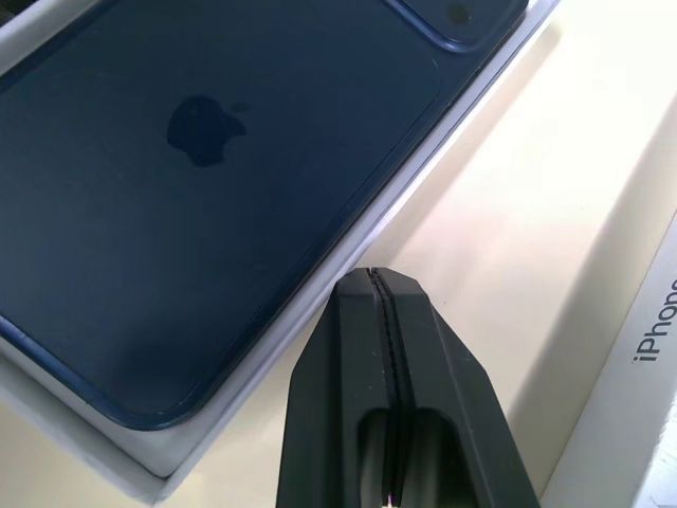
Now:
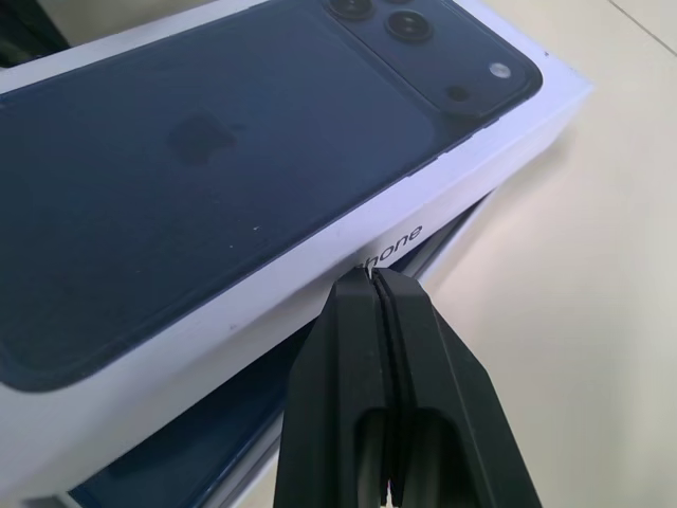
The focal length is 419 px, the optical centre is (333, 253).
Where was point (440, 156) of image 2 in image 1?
moved
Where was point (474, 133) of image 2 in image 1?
moved
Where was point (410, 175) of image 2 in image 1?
moved
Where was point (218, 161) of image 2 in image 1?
moved
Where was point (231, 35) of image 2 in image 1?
out of view
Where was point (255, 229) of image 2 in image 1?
moved
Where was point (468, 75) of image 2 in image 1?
out of view
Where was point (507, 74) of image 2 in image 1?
out of view
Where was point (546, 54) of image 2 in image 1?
out of view
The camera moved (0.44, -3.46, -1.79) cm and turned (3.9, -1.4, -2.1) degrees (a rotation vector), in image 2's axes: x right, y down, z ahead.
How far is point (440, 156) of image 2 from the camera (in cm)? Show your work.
Match in image 1: it moved, so can't triangulate
Estimated depth ≈ 10.5 cm
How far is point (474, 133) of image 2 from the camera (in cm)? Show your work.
Match in image 1: it moved, so can't triangulate
Estimated depth ≈ 11.0 cm
